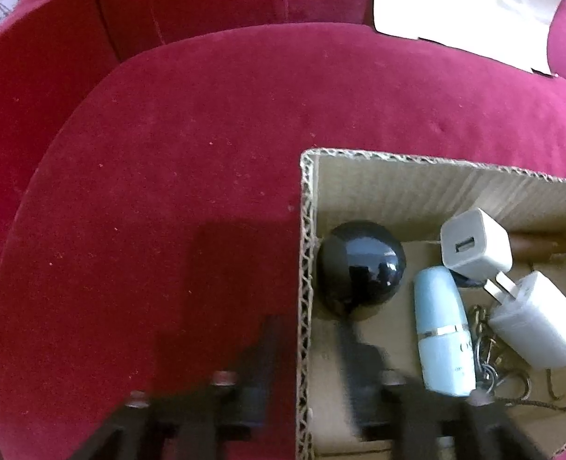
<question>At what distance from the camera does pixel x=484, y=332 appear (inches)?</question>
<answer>4.4 inches.</answer>
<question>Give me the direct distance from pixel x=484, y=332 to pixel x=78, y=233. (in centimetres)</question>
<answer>27.0 centimetres</answer>
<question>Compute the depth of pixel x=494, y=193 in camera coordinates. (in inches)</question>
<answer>Somewhere near 4.1 inches.</answer>
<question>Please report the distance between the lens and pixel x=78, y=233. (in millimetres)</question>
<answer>Looks like 177 millimetres.</answer>
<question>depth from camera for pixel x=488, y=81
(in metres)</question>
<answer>Around 0.226 metres.</answer>
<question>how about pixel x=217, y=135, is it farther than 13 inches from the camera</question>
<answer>nope</answer>
